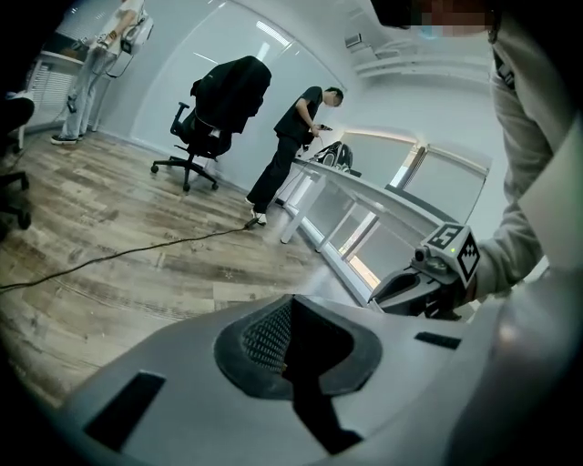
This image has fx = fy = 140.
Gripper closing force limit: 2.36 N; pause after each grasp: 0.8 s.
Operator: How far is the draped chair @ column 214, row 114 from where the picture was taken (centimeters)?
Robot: 66.9
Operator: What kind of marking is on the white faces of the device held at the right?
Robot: It has black, blocky square patterns like printed visual tags.
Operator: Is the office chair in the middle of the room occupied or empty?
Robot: Nobody is sitting in it, but dark fabric is draped over its back.
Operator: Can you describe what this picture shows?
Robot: A tilted wide-angle view of a bright room with a wood-look floor, a dark office chair, people standing near tables, and someone close by on the right holding a device with tag markings.
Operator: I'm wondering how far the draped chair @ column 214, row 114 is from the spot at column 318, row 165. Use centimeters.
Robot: 85.9
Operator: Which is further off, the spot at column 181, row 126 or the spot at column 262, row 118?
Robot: spot at column 262, row 118
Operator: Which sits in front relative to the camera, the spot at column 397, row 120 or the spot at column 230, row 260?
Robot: spot at column 230, row 260
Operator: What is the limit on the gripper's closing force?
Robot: 2.36 N
